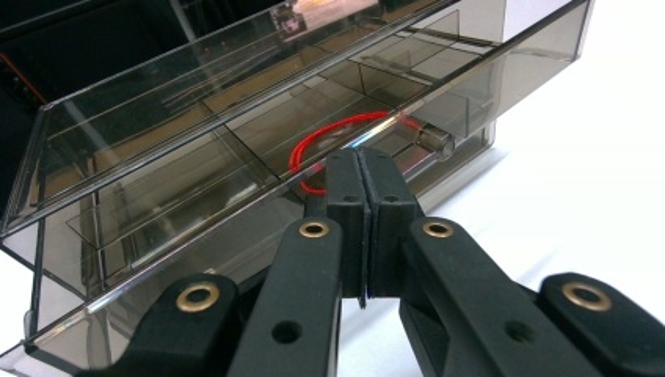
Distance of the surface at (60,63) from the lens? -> approx. 57.0 inches
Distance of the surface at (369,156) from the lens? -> approx. 4.3 inches
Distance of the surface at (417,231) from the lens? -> approx. 3.0 inches
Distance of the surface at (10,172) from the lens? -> approx. 43.7 inches
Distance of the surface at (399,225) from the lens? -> approx. 3.3 inches
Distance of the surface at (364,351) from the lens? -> approx. 6.2 inches
